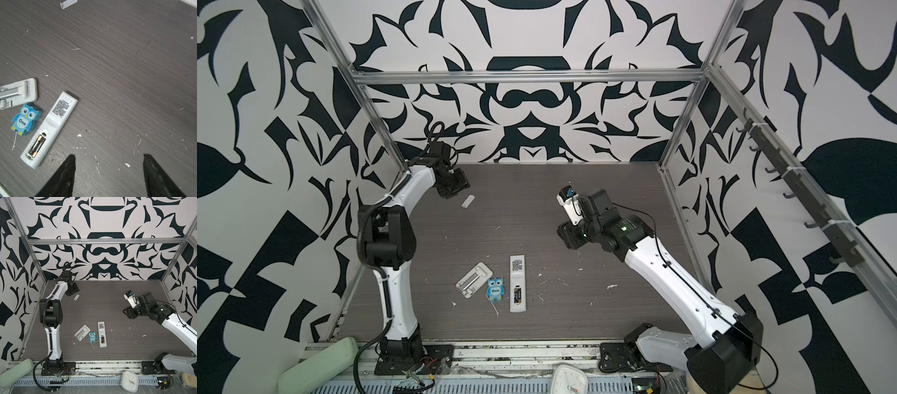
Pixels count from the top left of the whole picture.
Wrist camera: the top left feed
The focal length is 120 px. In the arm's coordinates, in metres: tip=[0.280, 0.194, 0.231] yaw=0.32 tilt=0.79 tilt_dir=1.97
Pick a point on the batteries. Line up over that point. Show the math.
Batteries: pixel (37, 146)
Going straight down, the gripper lands at: (116, 142)
Offset right in the picture ≈ -0.191 m
Offset up in the picture ≈ -0.006 m
Picture right, in the arm's axes = (cos(yaw), sin(yaw)) = (cos(0.32), sin(0.32)) = (0.949, 0.315)
Picture up, in the arm's axes = (-sin(yaw), cos(yaw)) = (-0.315, 0.949)
Move = offset right * picture right + offset up * picture up = -0.191 * (0.949, 0.315) + (-0.006) * (-0.315, 0.949) = (-0.179, -0.066) m
New position = tip + move = (0.280, 0.194) + (-0.179, -0.066) = (0.101, 0.128) m
Distance to move = sqrt((-0.179)^2 + (-0.066)^2) = 0.191 m
Lined up before the move (within 0.02 m)? 0.191 >= 0.02, so no
